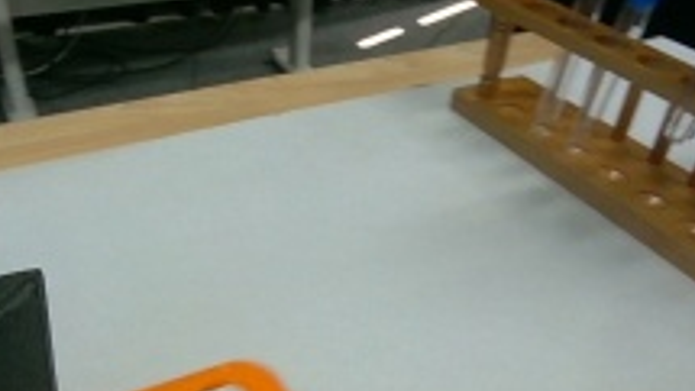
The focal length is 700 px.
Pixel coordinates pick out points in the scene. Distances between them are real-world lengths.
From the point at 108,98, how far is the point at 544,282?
168.5 cm

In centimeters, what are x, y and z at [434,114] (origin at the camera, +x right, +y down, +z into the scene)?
(6.1, -5.6, 50.9)

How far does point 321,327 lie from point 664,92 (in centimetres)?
21.4

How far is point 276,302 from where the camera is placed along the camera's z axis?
0.33 metres

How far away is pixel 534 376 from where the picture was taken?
303mm

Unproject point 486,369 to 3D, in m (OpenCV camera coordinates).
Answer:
(0.061, 0.077, 0.303)

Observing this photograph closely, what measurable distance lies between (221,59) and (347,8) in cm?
63.5

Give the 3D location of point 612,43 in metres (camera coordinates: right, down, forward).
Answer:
(0.150, -0.085, 0.414)

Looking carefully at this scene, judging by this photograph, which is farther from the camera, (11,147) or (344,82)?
(344,82)

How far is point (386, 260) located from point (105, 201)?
0.16m

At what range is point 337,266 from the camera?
35.6 cm

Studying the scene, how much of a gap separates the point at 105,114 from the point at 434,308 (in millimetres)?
304

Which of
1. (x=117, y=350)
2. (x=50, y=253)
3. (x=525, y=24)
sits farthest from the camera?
(x=525, y=24)

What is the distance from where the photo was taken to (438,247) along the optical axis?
1.235ft

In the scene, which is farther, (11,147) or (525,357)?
(11,147)

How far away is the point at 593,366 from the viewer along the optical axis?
310 millimetres

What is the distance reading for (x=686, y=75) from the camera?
1.234 ft

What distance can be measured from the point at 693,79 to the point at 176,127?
0.33 metres

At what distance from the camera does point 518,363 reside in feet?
1.01

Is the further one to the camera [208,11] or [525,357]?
[208,11]

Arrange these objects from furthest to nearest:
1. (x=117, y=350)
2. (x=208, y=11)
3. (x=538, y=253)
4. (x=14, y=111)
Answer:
(x=208, y=11)
(x=14, y=111)
(x=538, y=253)
(x=117, y=350)

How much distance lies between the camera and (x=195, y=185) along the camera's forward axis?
0.41 metres

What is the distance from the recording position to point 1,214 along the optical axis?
1.211 ft
